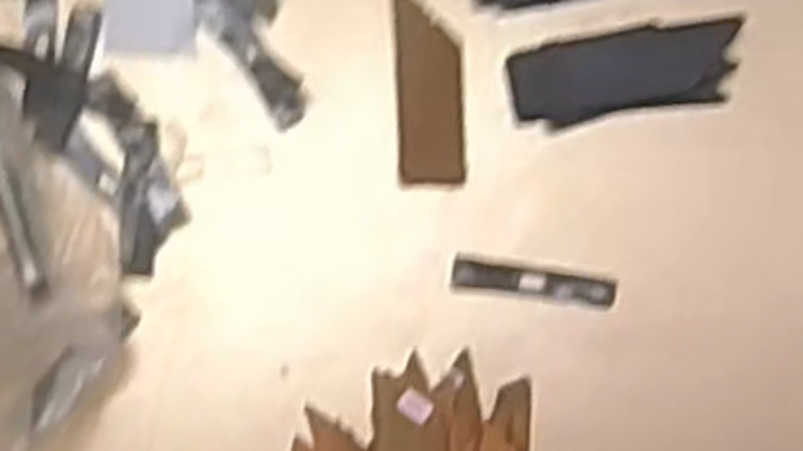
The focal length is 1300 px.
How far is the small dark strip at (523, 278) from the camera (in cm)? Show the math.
Endpoints: (450, 271), (617, 292)
Physical size ≈ 5.5 cm
Size in the image = √((617 − 450)² + (292 − 271)²) = 168 px
Depth = focal length × physical size ÷ size in the image = 1300 × 5.5 ÷ 168 = 42.6 cm
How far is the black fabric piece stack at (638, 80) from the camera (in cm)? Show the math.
Endpoints: (505, 70), (741, 27)
Physical size ≈ 8.0 cm
Size in the image = √((741 − 505)² + (70 − 27)²) = 240 px
Depth = focal length × physical size ÷ size in the image = 1300 × 8.0 ÷ 240 = 43.3 cm
